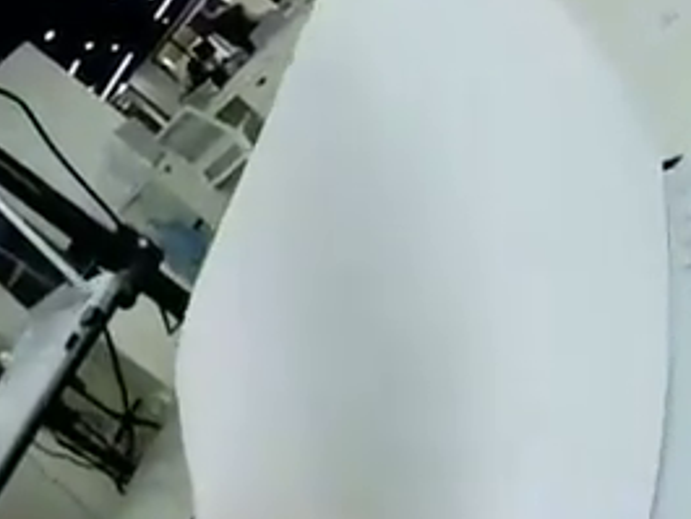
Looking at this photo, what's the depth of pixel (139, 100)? Around 504.2 cm.
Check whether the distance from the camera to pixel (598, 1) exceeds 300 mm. Yes
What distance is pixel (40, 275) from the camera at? Around 44.7 cm.
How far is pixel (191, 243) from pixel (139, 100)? My estimate is 208.9 cm.
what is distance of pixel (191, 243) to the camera About 386.5 cm.
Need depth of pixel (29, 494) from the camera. The camera is 127.4 cm from pixel (29, 494).
